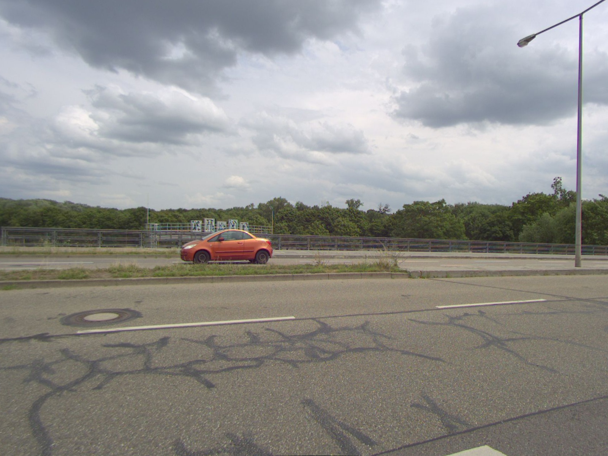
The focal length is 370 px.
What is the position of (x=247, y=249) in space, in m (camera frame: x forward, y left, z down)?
(15.89, 2.37, 0.85)

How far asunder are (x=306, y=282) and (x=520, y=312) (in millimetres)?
4649

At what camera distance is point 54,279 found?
772 centimetres

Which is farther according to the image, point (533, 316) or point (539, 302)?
point (539, 302)

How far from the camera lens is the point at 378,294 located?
7.92 m

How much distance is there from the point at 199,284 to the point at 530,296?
7450 millimetres

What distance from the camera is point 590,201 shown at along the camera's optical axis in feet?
151

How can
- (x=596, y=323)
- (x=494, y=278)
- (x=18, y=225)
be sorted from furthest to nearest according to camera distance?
(x=18, y=225) > (x=494, y=278) > (x=596, y=323)

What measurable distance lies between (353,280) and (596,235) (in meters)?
48.7

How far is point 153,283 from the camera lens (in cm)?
839

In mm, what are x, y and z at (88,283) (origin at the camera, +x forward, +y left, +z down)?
(7943, 4459, 1112)

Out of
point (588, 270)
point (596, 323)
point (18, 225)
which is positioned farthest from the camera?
point (18, 225)

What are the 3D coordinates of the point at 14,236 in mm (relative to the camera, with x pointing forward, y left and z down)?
(21639, 16196, 462)

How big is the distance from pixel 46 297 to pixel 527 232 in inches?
2710

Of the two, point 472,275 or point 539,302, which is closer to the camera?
point 539,302

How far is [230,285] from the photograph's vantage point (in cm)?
855

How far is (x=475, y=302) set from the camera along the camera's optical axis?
7356 mm

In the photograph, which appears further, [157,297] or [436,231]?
[436,231]

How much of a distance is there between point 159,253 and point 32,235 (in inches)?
311

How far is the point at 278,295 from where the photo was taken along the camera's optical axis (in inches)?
302

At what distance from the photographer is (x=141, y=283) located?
8286 mm

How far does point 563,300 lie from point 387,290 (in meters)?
3.81

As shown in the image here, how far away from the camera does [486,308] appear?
688 cm
